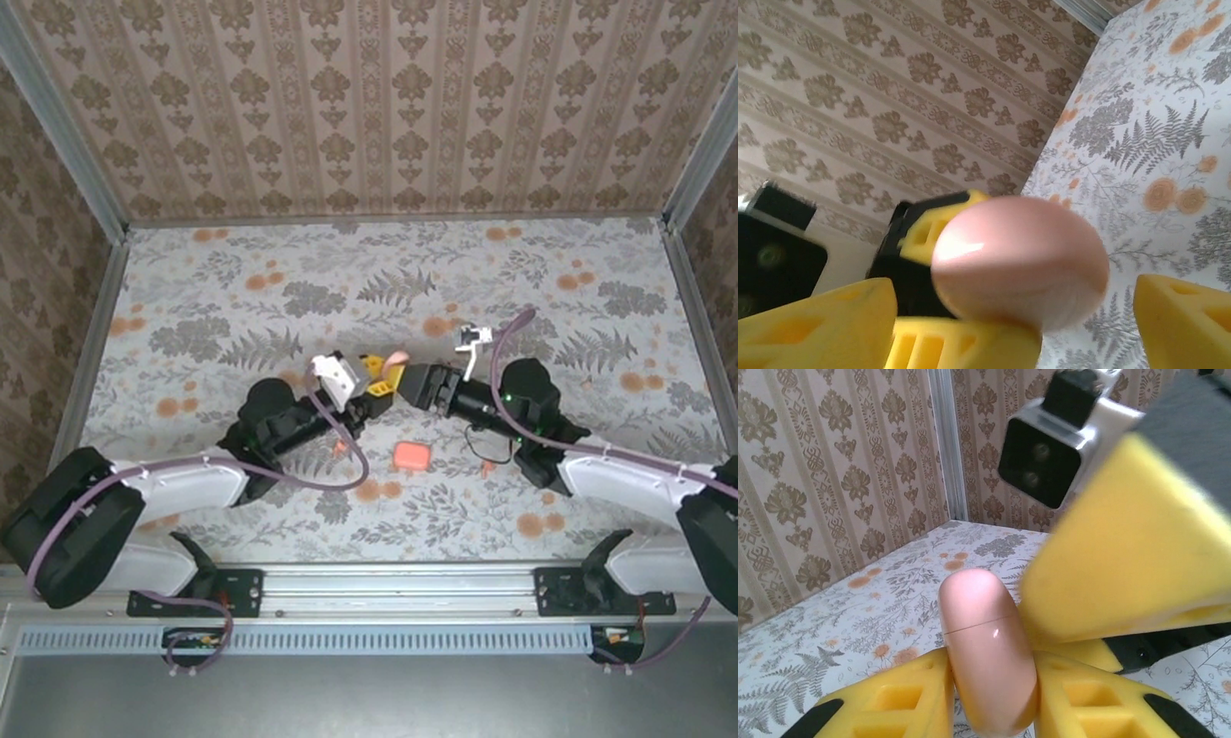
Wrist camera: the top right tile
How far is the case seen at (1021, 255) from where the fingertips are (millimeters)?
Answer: 24
